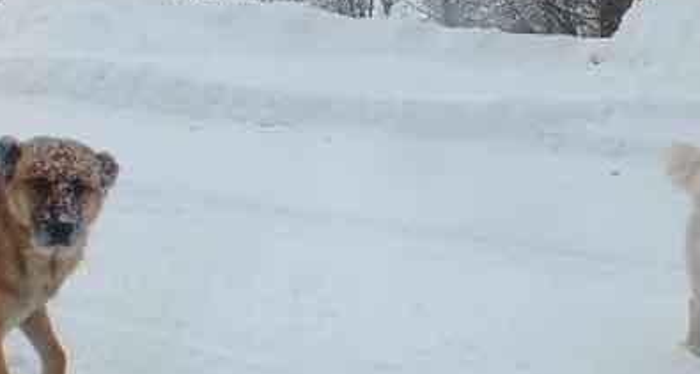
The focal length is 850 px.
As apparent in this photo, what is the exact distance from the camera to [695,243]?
5.06 m

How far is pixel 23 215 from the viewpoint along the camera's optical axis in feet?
11.2

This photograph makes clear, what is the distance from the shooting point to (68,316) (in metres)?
5.33

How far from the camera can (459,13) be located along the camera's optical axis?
35.9 m

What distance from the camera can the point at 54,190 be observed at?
11.0ft

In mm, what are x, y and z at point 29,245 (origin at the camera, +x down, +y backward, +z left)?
(236, -3499, 1307)

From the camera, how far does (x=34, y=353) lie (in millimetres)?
4795

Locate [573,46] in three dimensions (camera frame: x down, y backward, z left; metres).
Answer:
(-2.49, -14.88, -3.97)

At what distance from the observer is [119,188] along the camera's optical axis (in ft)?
26.7

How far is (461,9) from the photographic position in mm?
34976

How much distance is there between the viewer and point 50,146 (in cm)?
345
